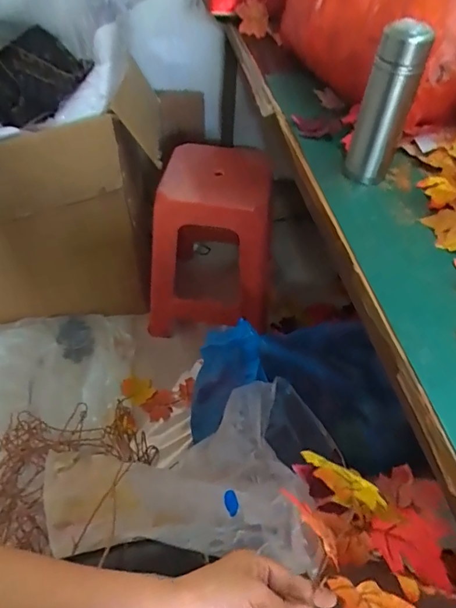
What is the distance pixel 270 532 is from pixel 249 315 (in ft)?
2.689

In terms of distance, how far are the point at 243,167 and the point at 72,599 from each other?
3.410ft

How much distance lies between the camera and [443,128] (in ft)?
2.385

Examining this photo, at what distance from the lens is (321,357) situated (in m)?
1.051

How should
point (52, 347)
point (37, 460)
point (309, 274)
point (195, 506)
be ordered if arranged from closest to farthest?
1. point (195, 506)
2. point (37, 460)
3. point (52, 347)
4. point (309, 274)

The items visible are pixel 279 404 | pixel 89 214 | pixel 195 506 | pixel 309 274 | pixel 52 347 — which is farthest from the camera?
pixel 309 274

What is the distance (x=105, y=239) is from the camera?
1.309 metres

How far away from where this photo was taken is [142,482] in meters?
0.717

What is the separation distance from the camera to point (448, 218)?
1.955ft

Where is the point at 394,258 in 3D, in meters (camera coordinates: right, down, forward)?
(0.205, -0.056, 0.559)

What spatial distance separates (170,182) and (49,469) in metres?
0.718

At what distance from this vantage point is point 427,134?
28.72 inches

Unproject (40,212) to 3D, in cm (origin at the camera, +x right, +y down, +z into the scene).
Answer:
(-47.0, -22.9, 113.2)

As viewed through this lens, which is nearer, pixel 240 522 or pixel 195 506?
pixel 240 522

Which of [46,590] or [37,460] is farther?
[37,460]

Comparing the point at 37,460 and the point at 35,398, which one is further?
the point at 35,398

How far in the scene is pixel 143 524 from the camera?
62.6 centimetres

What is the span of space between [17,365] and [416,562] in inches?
43.60

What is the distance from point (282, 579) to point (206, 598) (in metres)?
0.085

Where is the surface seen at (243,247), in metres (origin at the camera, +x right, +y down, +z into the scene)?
(0.040, -0.147, 1.172)

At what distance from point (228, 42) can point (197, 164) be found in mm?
370

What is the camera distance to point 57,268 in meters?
1.393

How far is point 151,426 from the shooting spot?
3.852 ft
